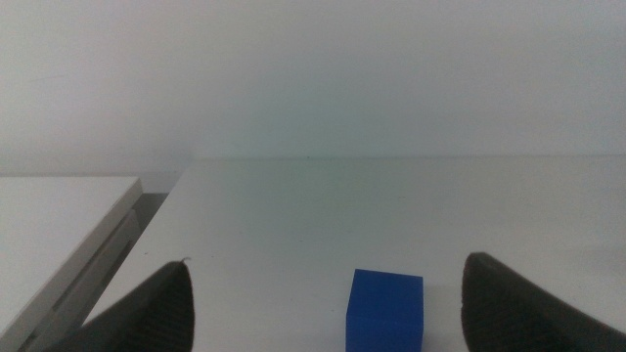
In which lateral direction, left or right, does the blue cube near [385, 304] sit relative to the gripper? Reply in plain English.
Right, that's it.
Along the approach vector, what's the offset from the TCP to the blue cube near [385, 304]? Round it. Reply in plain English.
About 15 centimeters along the axis.
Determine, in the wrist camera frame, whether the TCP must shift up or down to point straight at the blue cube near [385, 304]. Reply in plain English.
Camera frame says down.
